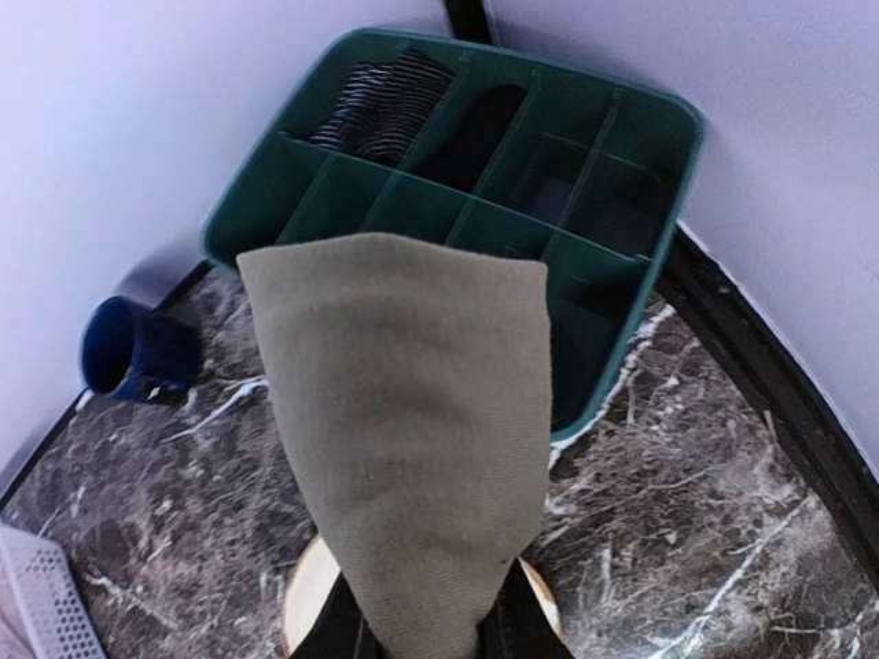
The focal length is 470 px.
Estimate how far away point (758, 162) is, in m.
0.234
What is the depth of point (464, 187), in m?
0.309
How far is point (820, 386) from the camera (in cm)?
28.0
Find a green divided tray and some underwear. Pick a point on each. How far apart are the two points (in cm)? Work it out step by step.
Green divided tray: pixel (659, 118), depth ≈ 27.0 cm
Underwear: pixel (404, 426), depth ≈ 6.6 cm
Offset across the image ≈ 22.5 cm
Depth offset = 27.0 - 6.6 = 20.4 cm
Straight-line distance = sqrt(offset across the image^2 + depth offset^2) = sqrt(22.5^2 + 20.4^2) = 30.4 cm
